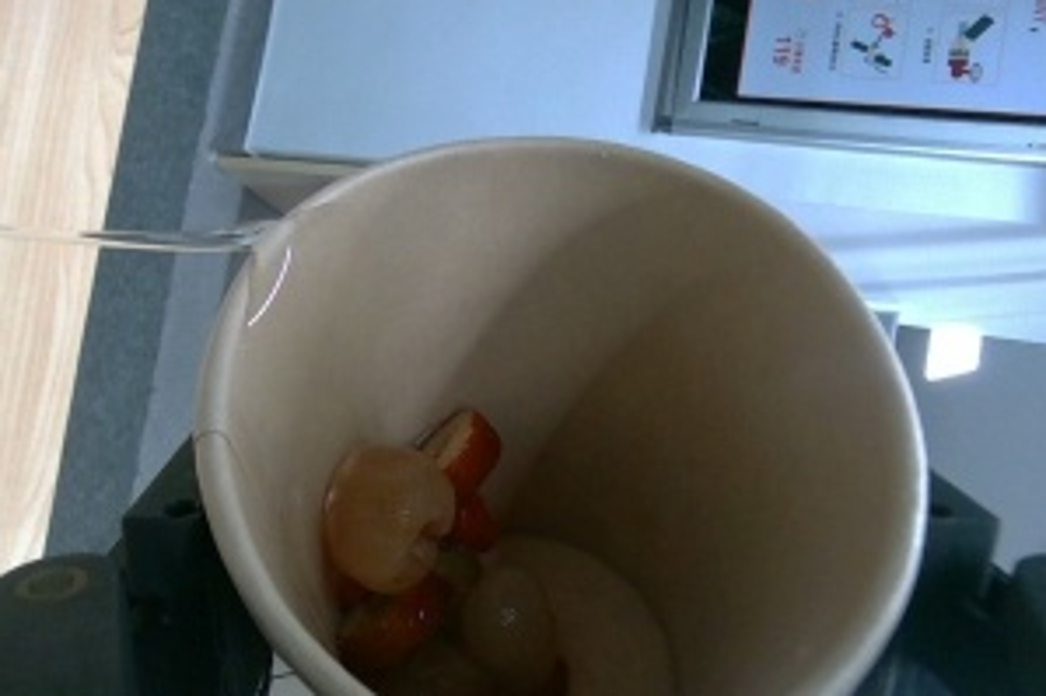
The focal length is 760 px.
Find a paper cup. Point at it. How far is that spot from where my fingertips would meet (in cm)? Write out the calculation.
Where the fingertips would meet: pixel (516, 442), depth: about 11.2 cm
Paper cup: pixel (547, 281), depth: about 11.6 cm
Forward = object depth - fingertip depth = 11.6 - 11.2 = 0.4 cm
Right of the fingertips: about 0.5 cm
Down from the fingertips: about -2.4 cm
Straight-line distance = sqrt(forward^2 + right^2 + down^2) = sqrt(0.4^2 + 0.5^2 + (-2.4)^2) = 2.5 cm
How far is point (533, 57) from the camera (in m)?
1.483
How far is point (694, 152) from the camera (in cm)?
140.3
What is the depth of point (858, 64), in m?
1.331
